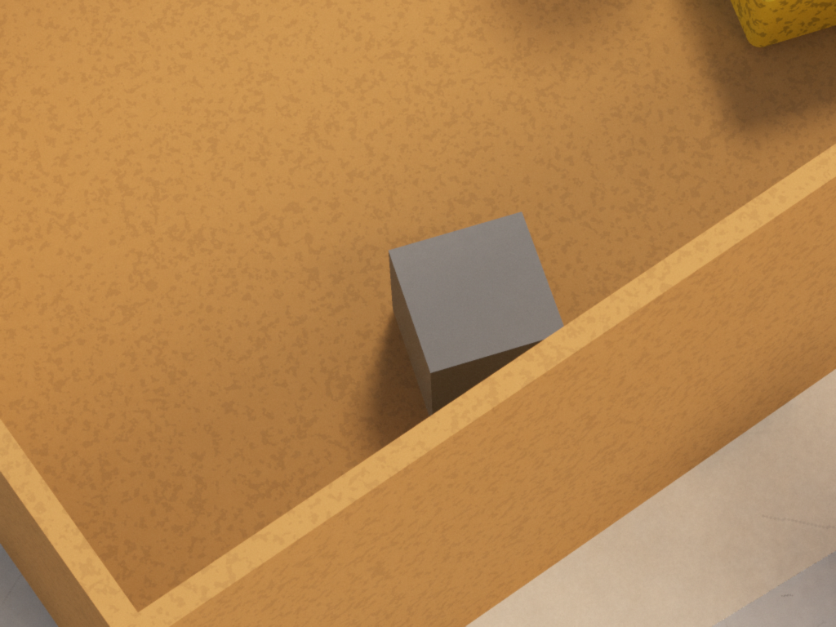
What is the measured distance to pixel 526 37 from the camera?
710 mm

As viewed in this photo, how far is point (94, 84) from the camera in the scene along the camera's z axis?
70.7 cm

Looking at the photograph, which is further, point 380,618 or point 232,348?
point 232,348

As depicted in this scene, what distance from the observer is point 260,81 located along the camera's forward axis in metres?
0.706

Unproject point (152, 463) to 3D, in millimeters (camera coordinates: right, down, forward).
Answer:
(-63, 35, 664)

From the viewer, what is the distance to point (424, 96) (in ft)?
2.308

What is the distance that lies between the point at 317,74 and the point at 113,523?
12.8 centimetres

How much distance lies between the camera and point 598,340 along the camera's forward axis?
549 mm

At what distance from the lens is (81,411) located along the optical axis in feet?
2.198

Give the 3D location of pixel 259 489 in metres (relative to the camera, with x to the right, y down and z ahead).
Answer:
(-0.037, 0.041, 0.661)

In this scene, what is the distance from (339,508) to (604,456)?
0.317 ft

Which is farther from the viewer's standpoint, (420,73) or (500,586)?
(420,73)

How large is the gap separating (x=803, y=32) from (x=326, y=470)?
6.52 inches

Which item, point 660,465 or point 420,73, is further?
point 420,73

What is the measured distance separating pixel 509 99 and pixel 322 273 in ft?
0.218

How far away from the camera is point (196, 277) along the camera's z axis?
68.4 cm

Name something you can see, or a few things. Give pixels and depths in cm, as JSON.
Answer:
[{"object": "block", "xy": [469, 304], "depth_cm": 64.4}]

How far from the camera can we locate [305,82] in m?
0.706
